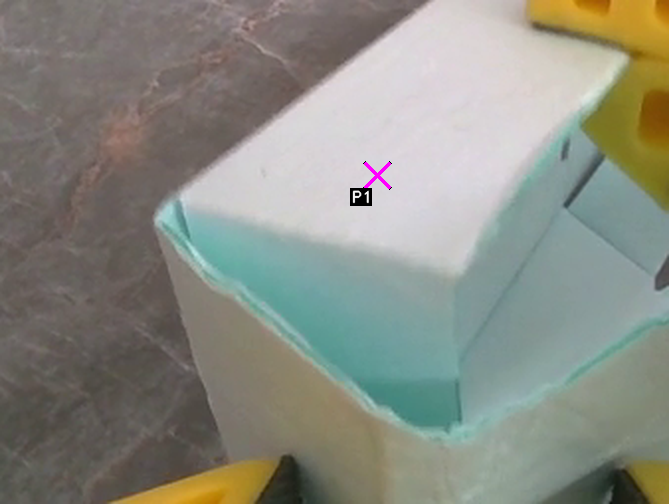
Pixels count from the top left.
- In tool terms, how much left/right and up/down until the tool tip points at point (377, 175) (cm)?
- 0.9 centimeters left, 3.7 centimeters up.
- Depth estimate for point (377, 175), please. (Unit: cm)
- 8.9 centimeters.
